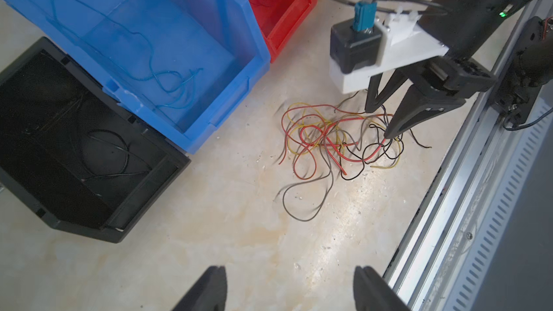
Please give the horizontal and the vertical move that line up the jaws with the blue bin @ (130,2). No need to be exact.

9 in left, 5 in up

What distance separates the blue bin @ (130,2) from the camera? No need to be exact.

about 12 in

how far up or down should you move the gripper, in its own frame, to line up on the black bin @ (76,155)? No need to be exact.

2 in down

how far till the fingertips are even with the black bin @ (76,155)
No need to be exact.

about 7 in

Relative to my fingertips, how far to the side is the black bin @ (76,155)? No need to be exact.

10 in left

